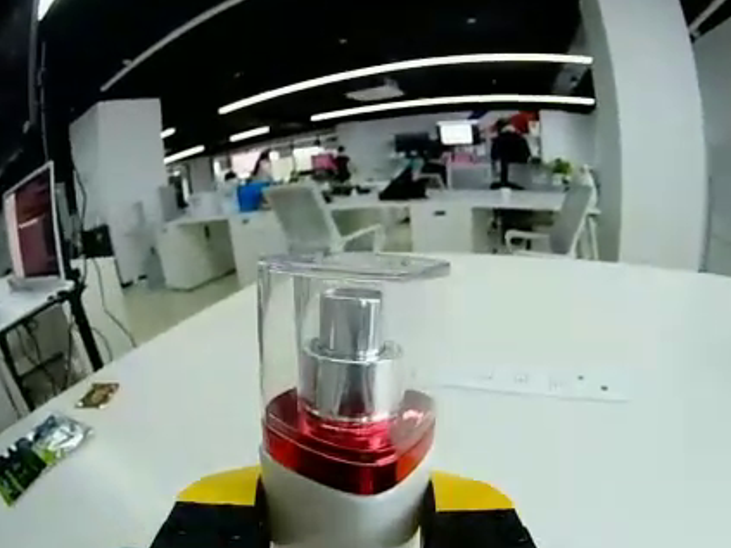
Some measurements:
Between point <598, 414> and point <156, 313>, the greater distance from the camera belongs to point <156, 313>.
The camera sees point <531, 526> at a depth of 19.9 cm.
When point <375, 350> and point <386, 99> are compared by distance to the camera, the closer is point <375, 350>.
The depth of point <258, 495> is 8.2 cm.
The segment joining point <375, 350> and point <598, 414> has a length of 35.3 cm.
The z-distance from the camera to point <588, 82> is 420.4 cm.
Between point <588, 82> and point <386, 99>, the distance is 317.7 cm.
